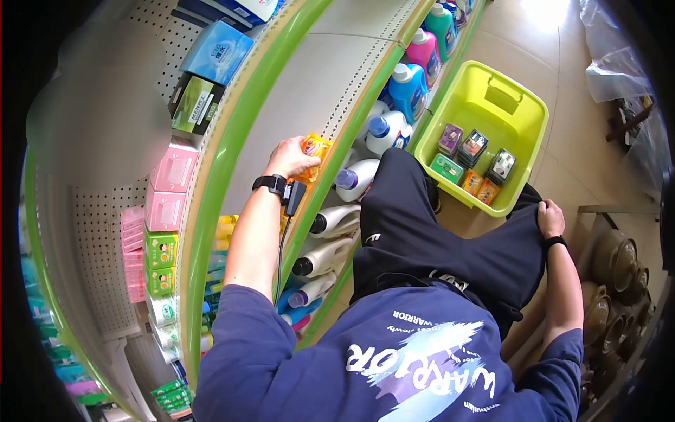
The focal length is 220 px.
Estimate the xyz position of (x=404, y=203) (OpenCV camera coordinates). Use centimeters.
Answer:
(11.5, -3.6, 44.1)

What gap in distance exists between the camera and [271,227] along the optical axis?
0.35m

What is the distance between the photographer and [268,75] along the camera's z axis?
214 millimetres

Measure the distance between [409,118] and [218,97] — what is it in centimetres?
65.0

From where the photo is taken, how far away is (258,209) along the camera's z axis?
13.12 inches

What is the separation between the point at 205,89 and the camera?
0.20 m

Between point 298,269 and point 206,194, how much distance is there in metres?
0.44

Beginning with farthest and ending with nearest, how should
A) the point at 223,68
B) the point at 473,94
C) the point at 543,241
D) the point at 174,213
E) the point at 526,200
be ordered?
the point at 473,94, the point at 526,200, the point at 543,241, the point at 174,213, the point at 223,68

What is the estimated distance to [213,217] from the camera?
0.861 ft

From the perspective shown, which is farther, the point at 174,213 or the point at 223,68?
the point at 174,213

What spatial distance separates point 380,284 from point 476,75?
81.6cm

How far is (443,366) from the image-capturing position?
18.6 cm

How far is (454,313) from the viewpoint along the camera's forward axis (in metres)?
0.27

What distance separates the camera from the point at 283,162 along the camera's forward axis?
383 mm

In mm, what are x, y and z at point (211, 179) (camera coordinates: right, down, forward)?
(-180, -54, 238)

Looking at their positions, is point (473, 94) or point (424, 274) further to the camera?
point (473, 94)

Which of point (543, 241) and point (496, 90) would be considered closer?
point (543, 241)

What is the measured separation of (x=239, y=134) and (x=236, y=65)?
11.3cm

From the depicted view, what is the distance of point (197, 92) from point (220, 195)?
0.15 metres

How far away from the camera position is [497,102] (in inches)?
25.24

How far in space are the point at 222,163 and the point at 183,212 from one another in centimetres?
12.9

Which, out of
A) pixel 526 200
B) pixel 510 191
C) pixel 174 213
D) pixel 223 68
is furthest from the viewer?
pixel 510 191

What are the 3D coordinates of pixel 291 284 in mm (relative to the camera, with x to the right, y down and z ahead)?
(-264, 293, 939)
